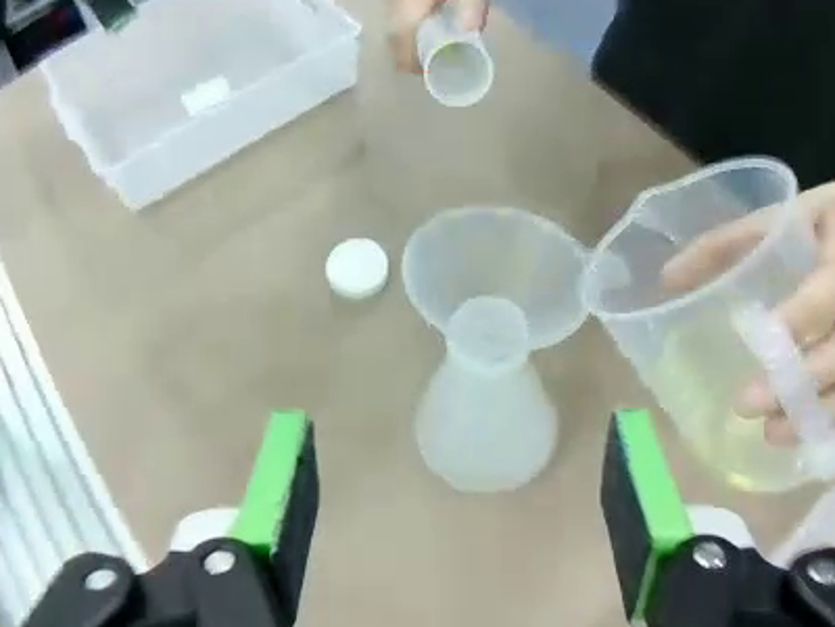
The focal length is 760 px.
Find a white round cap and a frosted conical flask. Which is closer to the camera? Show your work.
White round cap: at (355, 266), depth ≈ 63.1 cm
Frosted conical flask: at (481, 414), depth ≈ 47.7 cm
Depths: 47.7 < 63.1
Answer: frosted conical flask
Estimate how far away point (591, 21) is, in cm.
224.8
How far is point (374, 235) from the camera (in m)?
0.66
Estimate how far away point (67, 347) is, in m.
0.61
